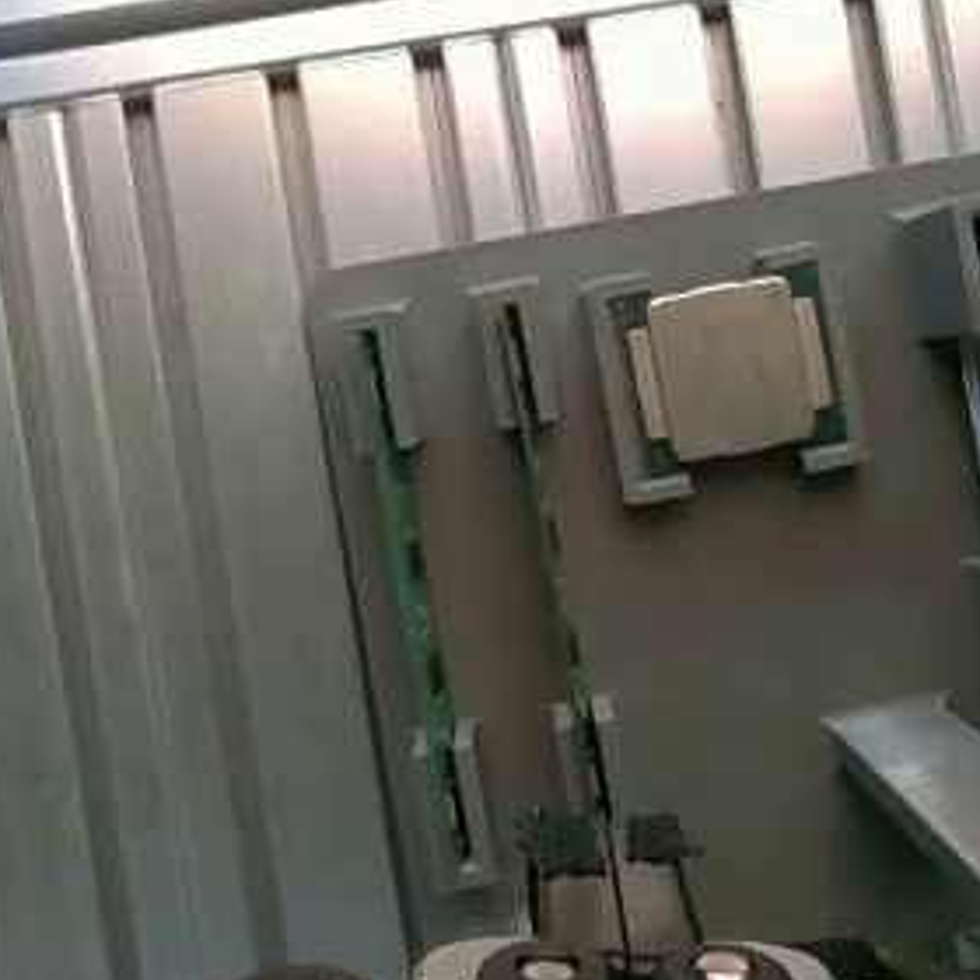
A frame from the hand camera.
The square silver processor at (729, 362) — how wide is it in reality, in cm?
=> roughly 5 cm
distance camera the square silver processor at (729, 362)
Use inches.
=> Estimated at 14 in.
